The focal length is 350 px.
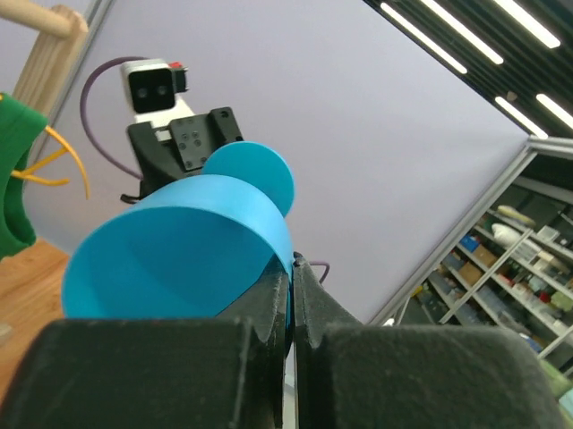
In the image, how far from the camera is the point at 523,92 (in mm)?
3429

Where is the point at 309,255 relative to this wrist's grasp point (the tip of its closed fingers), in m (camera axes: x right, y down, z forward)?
(0.047, 0.083, 0.803)

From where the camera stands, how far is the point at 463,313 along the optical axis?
529.0cm

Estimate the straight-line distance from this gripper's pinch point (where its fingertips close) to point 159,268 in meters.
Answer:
0.07

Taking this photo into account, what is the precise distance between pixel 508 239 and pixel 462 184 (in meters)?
5.25

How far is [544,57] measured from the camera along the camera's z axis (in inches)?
108.53

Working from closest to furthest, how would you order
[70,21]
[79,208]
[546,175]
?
[70,21], [79,208], [546,175]

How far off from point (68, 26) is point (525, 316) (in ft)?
17.75

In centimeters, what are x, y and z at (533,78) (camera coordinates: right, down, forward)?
(216.2, -125.3, 309.9)

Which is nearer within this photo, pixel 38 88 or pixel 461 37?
pixel 38 88

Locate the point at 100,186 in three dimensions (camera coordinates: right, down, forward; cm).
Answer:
(-50.9, -8.3, 92.3)

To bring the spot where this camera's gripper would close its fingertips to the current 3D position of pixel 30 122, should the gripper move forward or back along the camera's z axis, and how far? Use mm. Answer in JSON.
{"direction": "forward", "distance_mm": 218}

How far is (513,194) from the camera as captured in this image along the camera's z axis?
233.71 inches

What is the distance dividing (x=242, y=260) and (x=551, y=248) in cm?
551.4

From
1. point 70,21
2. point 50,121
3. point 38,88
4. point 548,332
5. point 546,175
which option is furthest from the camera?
point 546,175

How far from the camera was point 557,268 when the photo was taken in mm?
4400

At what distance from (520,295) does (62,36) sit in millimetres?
5398

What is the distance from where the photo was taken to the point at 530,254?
4.83m

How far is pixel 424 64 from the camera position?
800 mm

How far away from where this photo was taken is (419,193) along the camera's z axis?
0.89 metres

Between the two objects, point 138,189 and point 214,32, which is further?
point 138,189

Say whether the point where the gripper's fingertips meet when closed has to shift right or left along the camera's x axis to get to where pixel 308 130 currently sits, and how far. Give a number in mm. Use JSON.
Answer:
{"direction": "right", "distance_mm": 40}

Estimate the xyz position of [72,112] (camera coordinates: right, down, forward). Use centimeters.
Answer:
(-55.3, -26.5, 86.8)

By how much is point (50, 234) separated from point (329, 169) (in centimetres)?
79.3

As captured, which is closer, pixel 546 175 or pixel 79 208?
pixel 79 208

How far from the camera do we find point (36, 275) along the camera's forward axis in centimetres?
80.7

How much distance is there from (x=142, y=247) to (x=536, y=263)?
18.628 feet
